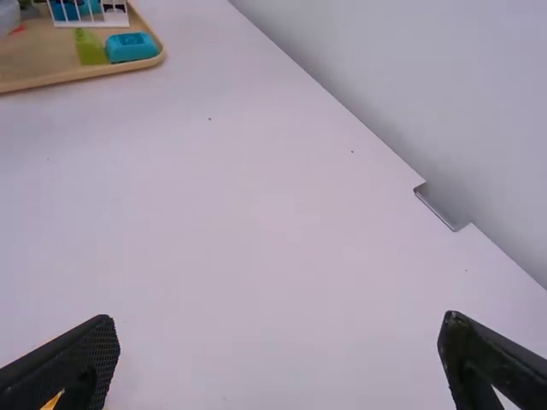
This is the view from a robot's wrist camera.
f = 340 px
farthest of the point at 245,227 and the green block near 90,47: the green block near 90,47
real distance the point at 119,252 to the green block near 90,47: 11.1 in
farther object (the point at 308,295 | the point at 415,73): the point at 415,73
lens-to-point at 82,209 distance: 11.7 in
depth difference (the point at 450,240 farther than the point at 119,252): 2.7 in
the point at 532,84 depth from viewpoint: 11.8 in
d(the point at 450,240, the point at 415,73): 7.7 in
